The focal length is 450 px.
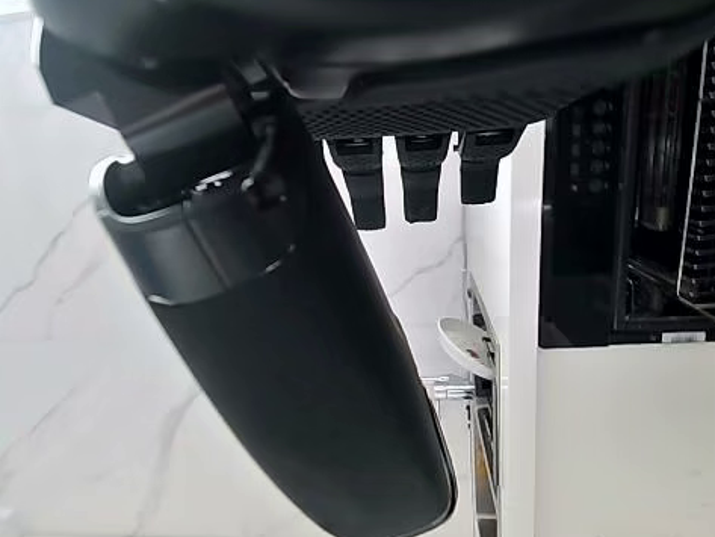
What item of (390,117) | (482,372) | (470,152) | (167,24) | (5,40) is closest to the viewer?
(167,24)

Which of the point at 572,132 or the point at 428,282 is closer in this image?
the point at 572,132

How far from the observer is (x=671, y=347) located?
60.6cm

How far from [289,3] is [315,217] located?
0.026 metres

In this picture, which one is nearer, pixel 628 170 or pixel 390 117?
pixel 390 117

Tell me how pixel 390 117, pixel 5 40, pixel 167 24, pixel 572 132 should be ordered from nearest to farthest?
pixel 167 24, pixel 390 117, pixel 572 132, pixel 5 40

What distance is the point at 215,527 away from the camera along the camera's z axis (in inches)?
39.35

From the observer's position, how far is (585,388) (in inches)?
24.68

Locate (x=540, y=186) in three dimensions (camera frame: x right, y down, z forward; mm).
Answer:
(219, -98, 542)

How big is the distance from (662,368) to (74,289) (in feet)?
3.403

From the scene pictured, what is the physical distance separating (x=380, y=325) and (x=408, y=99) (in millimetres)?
35

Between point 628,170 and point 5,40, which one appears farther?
point 5,40

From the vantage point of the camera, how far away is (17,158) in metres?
0.895

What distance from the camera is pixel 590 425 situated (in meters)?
0.641

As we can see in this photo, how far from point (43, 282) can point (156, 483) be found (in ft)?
1.578

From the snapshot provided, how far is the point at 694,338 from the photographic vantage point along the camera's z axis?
0.600m

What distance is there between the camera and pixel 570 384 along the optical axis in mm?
626

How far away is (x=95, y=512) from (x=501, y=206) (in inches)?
41.58

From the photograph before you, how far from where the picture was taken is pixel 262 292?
0.061 metres

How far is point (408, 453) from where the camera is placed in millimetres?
85

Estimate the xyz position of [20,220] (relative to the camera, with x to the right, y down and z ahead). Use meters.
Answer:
(-0.675, -0.098, 0.918)

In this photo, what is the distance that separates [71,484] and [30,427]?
0.151 meters

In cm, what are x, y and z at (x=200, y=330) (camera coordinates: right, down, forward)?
(-2.2, 0.9, 6.4)
